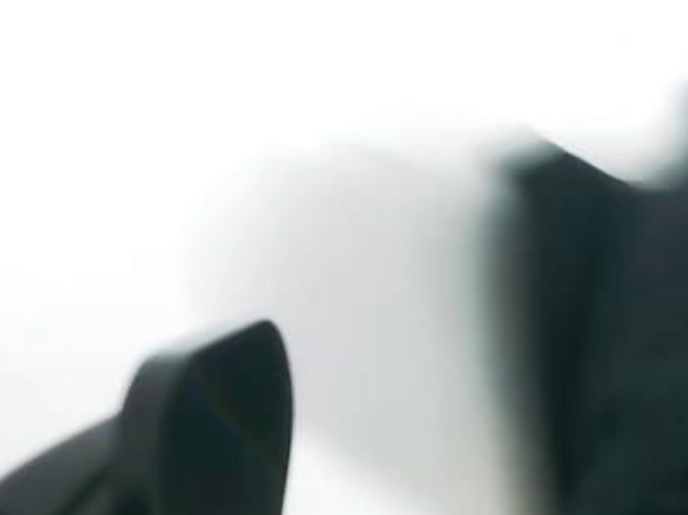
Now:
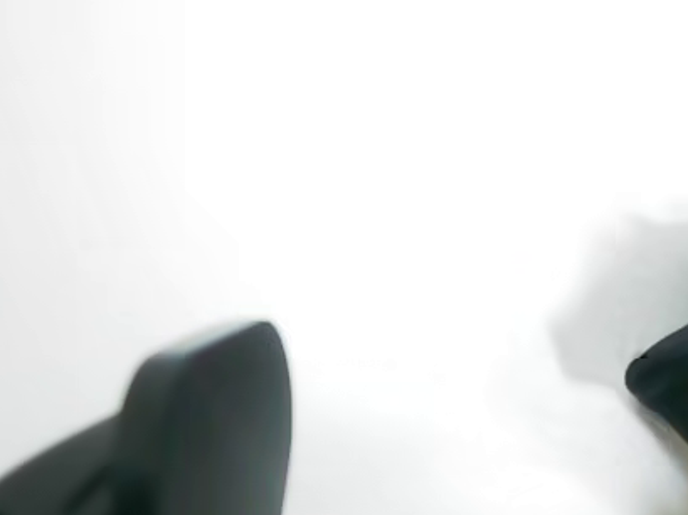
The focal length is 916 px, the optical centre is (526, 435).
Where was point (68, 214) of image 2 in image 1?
out of view
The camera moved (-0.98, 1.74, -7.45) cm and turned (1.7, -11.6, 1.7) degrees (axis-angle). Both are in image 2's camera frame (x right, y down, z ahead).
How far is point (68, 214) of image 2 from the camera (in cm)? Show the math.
In image 1: out of view, so can't triangulate
Estimated depth ≈ 24.9 cm
